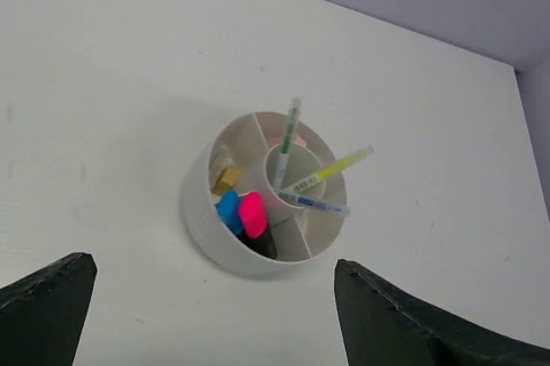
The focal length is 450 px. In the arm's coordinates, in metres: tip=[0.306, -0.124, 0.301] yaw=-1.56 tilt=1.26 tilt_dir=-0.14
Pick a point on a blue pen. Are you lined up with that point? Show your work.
Blue pen: at (293, 198)
Spot straight below the gripper: (87, 333)
Offset right in the image ~ 0.144 m
Offset up in the image ~ 0.112 m
Image right, in the arm's axes = (cos(yaw), sin(yaw)) = (cos(-1.56), sin(-1.56)) = (0.011, -1.000)
Image up, in the arm's axes = (-sin(yaw), cos(yaw)) = (1.000, 0.011)
Move = offset right * image right + offset up * image up = 0.144 * (0.011, -1.000) + 0.112 * (1.000, 0.011) = (0.114, -0.143) m
Target = tip + move = (0.306, -0.124) + (0.114, -0.143) = (0.420, -0.267) m
Length of the move = sqrt(0.114**2 + (-0.143)**2) = 0.183 m
Lined up (within 0.02 m)? 0.183 >= 0.02, so no
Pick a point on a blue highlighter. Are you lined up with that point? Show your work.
Blue highlighter: at (227, 207)
Spot straight below the gripper: (87, 333)
Offset right in the image ~ 0.087 m
Offset up in the image ~ 0.099 m
Image right, in the arm's axes = (cos(yaw), sin(yaw)) = (cos(-1.56), sin(-1.56)) = (0.011, -1.000)
Image up, in the arm's axes = (-sin(yaw), cos(yaw)) = (1.000, 0.011)
Move = offset right * image right + offset up * image up = 0.087 * (0.011, -1.000) + 0.099 * (1.000, 0.011) = (0.100, -0.086) m
Target = tip + move = (0.306, -0.124) + (0.100, -0.086) = (0.406, -0.210) m
Length of the move = sqrt(0.100**2 + (-0.086)**2) = 0.132 m
Lined up (within 0.02 m)? 0.132 >= 0.02, so no
